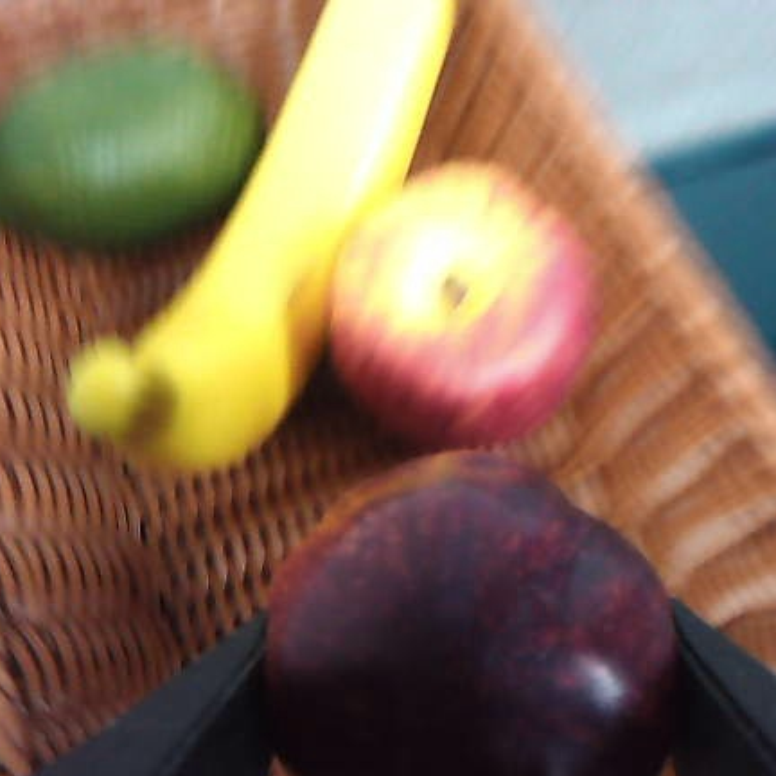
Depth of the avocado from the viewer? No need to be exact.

Looks like 232 mm.

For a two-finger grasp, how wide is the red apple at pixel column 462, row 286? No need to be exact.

67 mm wide.

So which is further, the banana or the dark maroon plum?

The banana is more distant.

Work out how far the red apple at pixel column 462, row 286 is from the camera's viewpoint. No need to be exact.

It's 198 mm away.

